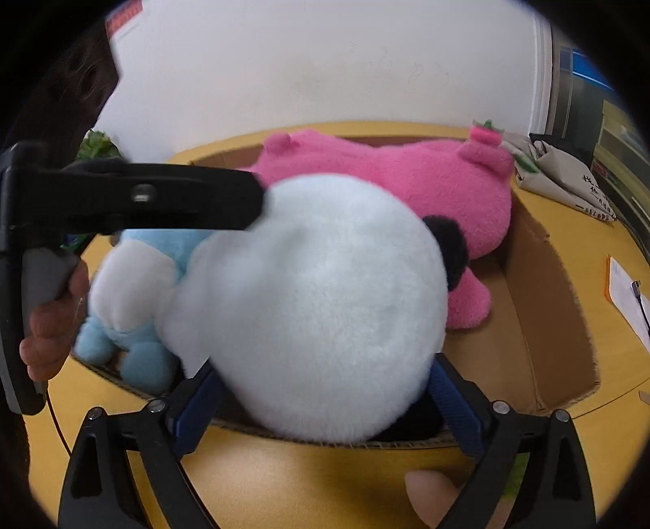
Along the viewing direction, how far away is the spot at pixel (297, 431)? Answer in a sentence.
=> The camera is 0.090m from the spot at pixel (297, 431).
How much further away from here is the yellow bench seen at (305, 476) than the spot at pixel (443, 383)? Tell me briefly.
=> Looks like 0.049m.
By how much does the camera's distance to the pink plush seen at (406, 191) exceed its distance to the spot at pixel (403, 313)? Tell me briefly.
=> 0.091m behind.
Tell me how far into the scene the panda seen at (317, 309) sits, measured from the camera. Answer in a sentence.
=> The panda seen at (317, 309) sits about 0.086m away.
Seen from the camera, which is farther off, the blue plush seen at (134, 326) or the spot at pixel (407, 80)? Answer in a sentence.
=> The spot at pixel (407, 80) is more distant.
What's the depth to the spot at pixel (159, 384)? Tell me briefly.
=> Approximately 0.145m.
